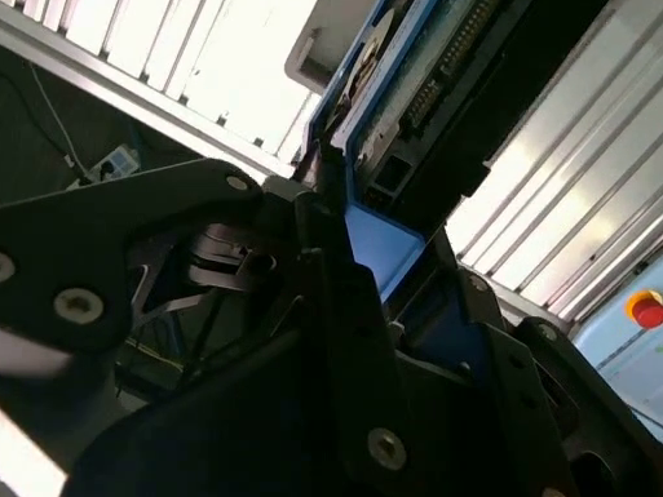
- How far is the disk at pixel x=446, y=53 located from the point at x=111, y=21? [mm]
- 434 mm
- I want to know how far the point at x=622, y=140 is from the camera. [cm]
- 46.9 cm
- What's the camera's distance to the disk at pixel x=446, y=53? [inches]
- 4.4 in
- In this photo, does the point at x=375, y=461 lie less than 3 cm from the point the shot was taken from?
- No
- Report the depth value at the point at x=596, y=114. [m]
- 0.460 m
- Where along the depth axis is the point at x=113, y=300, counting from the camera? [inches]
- 2.8 in
